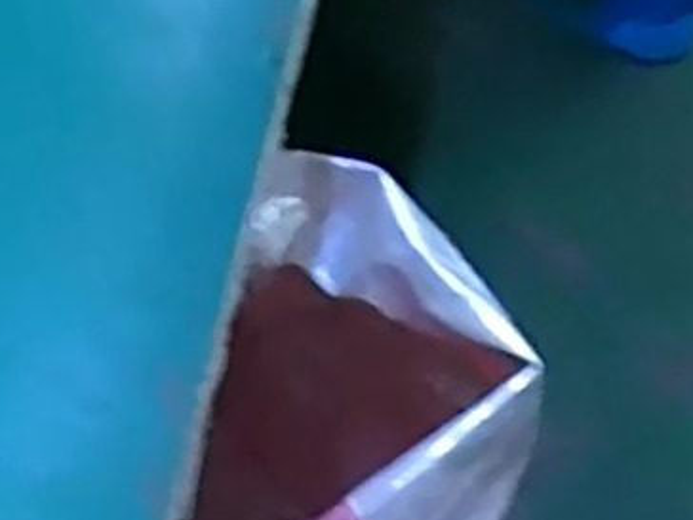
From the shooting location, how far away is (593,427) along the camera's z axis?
112.7cm

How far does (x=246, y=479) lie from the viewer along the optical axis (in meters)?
1.01

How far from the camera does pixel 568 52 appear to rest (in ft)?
4.00

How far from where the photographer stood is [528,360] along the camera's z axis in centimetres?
44.9

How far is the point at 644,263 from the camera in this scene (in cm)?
119.5

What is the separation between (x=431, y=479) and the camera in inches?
17.70

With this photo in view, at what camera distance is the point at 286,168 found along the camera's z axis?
513 millimetres

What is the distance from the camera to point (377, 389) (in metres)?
1.03

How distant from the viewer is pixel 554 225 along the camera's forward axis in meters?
1.17
